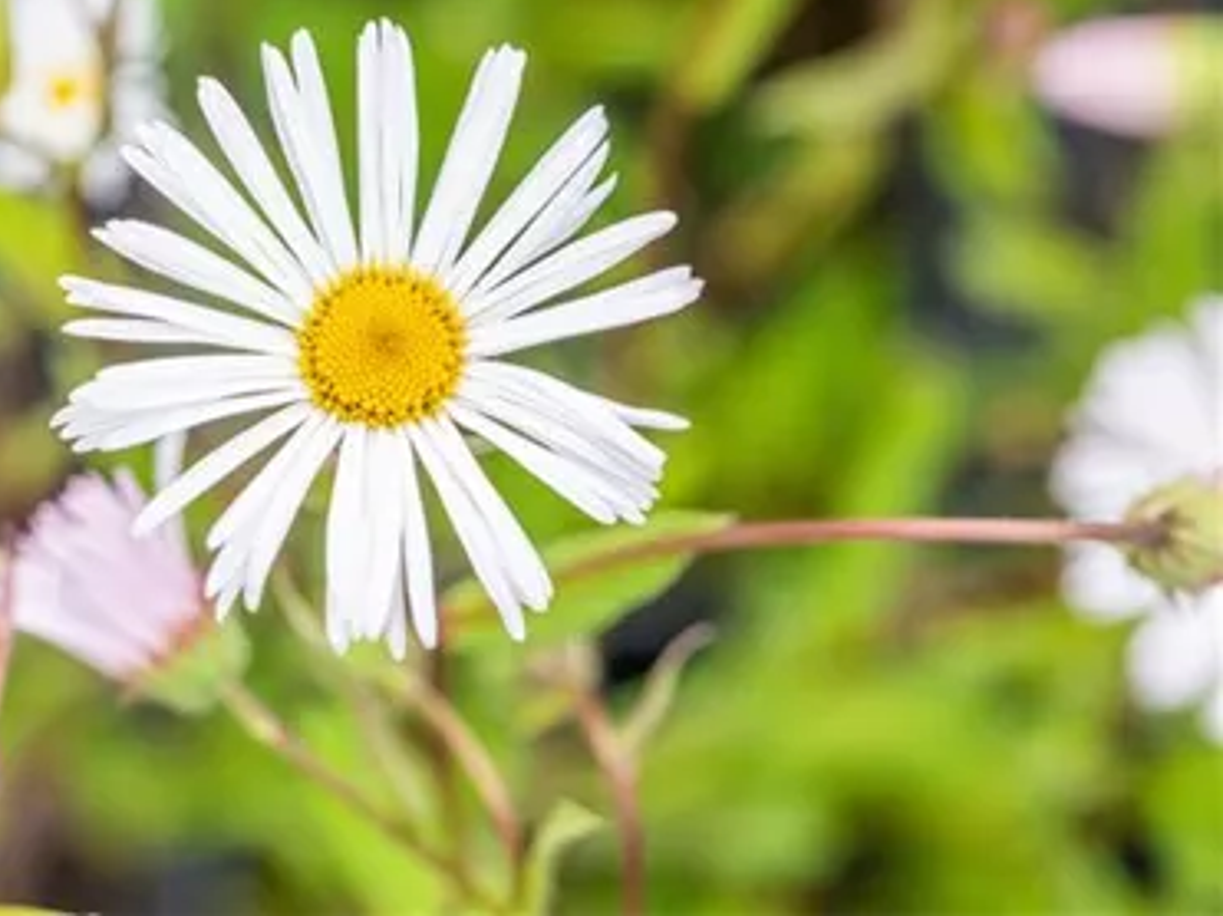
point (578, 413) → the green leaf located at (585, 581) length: 0.017 m
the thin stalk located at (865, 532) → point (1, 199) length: 0.044 m
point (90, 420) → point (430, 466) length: 0.013 m
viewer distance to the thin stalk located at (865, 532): 0.146 m
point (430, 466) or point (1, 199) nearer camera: point (430, 466)
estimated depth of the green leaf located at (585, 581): 0.151 m
